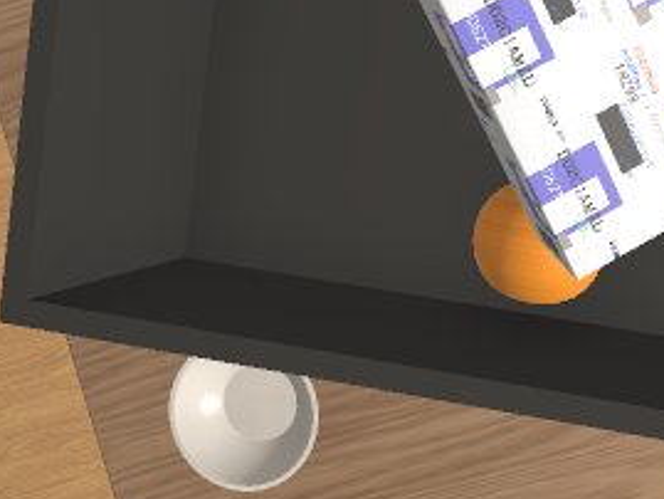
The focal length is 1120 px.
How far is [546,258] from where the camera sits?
56.5 cm

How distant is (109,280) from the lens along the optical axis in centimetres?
60.7

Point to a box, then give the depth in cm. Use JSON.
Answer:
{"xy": [578, 53], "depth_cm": 47.1}

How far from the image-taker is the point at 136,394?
723 mm

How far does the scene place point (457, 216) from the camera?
0.65m

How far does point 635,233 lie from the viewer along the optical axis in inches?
19.71

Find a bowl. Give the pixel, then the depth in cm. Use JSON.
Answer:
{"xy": [243, 423], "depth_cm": 70.0}

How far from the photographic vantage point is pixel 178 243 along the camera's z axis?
69.0 centimetres

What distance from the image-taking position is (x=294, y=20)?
664mm

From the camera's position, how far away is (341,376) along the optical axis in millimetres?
501
